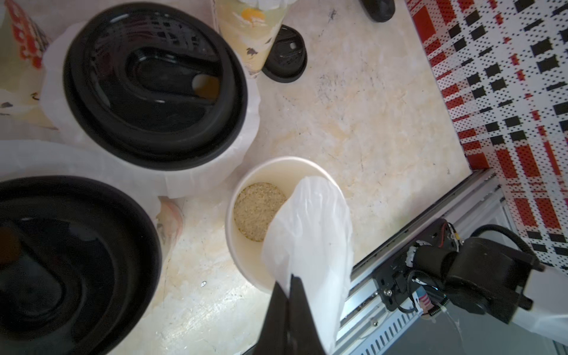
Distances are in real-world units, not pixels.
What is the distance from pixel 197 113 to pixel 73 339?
107 millimetres

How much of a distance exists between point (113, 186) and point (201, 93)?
0.065 meters

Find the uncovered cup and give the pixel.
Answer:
(245, 255)

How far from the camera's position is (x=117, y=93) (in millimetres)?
93

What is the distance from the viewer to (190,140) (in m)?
0.102

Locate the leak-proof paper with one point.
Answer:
(311, 233)

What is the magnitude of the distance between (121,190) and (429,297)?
0.483 meters

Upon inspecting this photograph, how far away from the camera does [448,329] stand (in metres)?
0.406

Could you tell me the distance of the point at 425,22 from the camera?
49.4cm

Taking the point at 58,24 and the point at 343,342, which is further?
the point at 343,342

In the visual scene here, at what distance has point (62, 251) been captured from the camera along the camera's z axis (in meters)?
0.085

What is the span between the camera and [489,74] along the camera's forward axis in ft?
1.414

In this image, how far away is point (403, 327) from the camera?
14.35 inches

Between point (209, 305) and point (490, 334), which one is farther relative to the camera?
point (490, 334)

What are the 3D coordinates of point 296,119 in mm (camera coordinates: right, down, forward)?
(16, -88, 334)

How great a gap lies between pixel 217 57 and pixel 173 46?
22mm

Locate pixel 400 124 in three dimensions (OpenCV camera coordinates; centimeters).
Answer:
(23.3, -9.8, 40.9)

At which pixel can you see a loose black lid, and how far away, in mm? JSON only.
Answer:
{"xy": [285, 55], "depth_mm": 319}

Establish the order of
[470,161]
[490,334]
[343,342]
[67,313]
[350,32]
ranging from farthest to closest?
[470,161]
[490,334]
[350,32]
[343,342]
[67,313]

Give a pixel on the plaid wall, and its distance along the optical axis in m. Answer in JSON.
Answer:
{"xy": [507, 92], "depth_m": 0.418}

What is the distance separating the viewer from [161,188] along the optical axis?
114 mm
